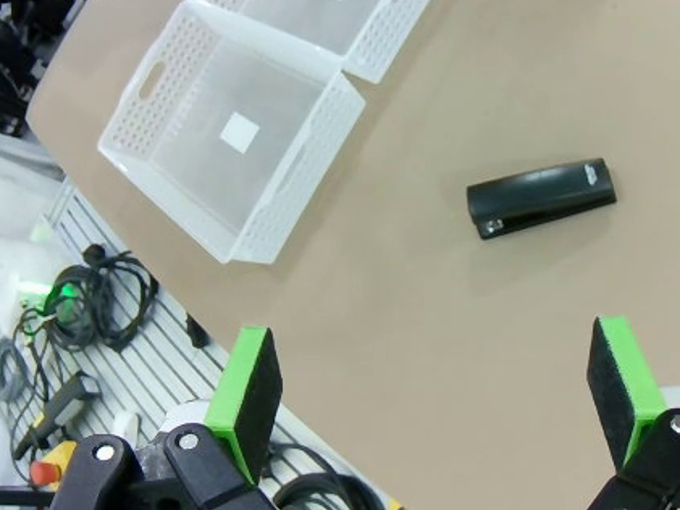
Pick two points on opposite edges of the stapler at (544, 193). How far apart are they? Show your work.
True span ≈ 11.4 cm
Edges: (470, 215), (609, 175)
Span in pixels = √((609 - 470)² + (215 - 175)²) = 145 px
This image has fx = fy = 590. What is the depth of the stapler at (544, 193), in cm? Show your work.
Depth = focal length · true span / span in pixels = 590 · 11.4 / 145 = 46.4 cm
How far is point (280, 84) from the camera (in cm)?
64.8
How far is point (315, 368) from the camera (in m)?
0.521
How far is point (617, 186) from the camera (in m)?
0.468
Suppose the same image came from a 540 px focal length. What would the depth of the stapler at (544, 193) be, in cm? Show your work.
Depth = focal length · true span / span in pixels = 540 · 11.4 / 145 = 42.5 cm
